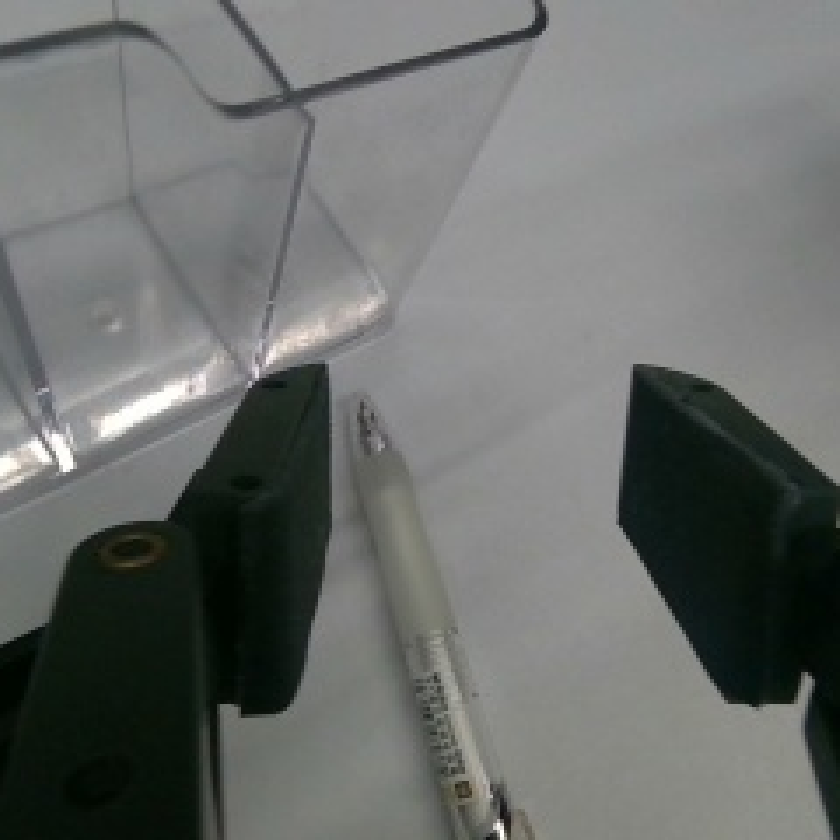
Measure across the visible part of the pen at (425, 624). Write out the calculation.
Actual size ≈ 1.2 cm
Endpoints: (395, 635), (452, 615)
Apparent size = √((452 − 395)² + (635 − 615)²) = 60 px
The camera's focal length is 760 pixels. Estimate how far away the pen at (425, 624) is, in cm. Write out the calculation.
Depth = focal length × actual size / apparent size = 760 × 1.2 / 60 = 15.2 cm
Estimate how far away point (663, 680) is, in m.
0.17
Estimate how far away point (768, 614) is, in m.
0.08
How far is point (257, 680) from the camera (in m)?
0.08
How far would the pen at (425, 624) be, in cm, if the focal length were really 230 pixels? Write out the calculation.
Depth = focal length × actual size / apparent size = 230 × 1.2 / 60 = 4.6 cm
